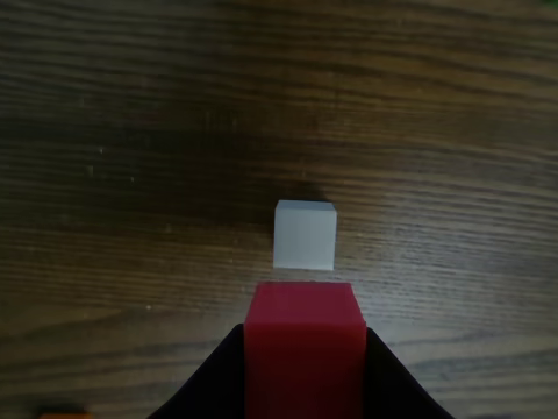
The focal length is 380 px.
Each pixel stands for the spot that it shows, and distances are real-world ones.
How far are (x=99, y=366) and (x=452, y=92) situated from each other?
0.733 feet

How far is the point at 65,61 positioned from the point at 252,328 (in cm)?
16.4

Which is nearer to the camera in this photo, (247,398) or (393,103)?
(247,398)

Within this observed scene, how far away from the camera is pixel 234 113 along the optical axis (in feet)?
0.584

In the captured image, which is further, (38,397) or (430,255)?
(38,397)

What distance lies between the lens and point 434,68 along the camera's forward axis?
170mm

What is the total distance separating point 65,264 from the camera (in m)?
0.193

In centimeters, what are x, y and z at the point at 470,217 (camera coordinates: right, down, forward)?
(9.4, 0.4, 17.9)

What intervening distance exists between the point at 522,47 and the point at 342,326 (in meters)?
0.164

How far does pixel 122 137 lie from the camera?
18.2cm

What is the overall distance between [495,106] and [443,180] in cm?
4.2

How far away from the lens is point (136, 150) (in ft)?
0.600

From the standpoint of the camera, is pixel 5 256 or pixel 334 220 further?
pixel 5 256

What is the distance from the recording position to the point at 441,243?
18.2cm

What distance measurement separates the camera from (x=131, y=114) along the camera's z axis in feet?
0.593

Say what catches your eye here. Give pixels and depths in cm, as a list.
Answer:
- white cube [306, 236]: 16.6 cm
- red cube [306, 326]: 8.2 cm

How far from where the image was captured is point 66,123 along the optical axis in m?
0.183

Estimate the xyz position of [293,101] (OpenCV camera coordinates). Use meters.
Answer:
(0.007, -0.050, 0.176)
